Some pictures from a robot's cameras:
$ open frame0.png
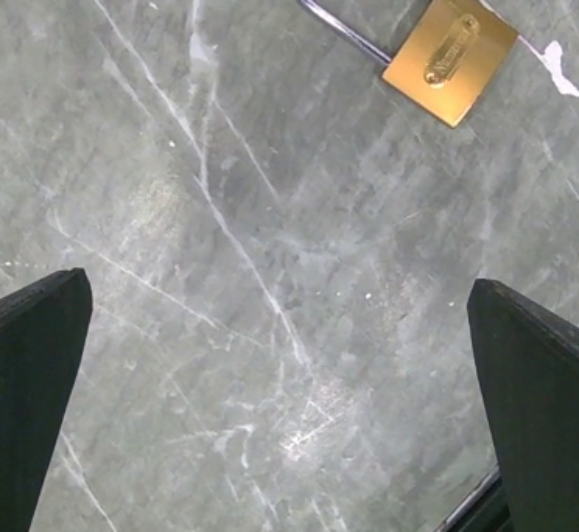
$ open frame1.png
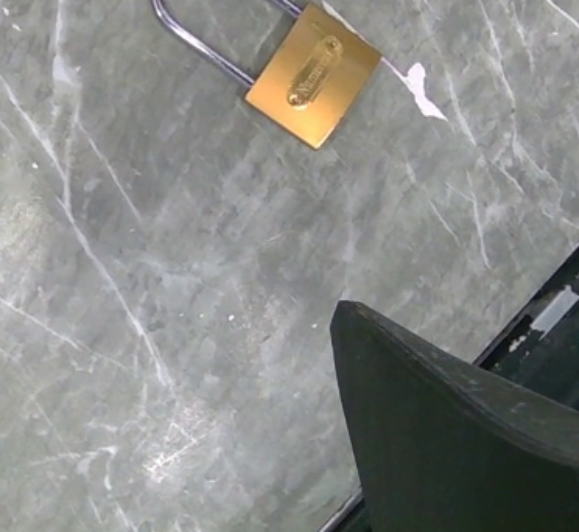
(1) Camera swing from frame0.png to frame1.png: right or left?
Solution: right
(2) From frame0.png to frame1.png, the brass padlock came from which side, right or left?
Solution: right
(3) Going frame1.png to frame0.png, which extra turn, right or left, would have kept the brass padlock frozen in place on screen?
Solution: right
